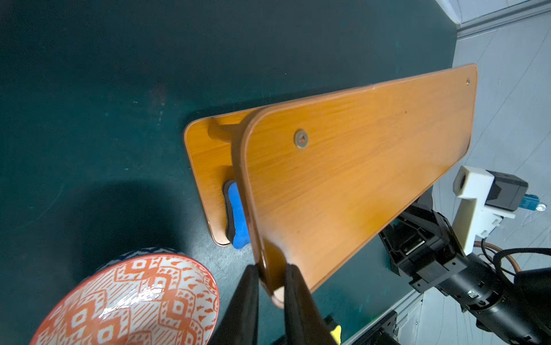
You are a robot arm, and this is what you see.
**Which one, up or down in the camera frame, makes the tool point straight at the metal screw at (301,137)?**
It's up.

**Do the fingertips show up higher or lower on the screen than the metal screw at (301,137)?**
The fingertips are lower in the photo.

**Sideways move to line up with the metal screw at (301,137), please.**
Best guess: 14 millimetres to the right.

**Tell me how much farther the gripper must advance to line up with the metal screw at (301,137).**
28 millimetres along the approach axis.

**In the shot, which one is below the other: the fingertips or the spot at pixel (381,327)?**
In the shot, the spot at pixel (381,327) is below the fingertips.

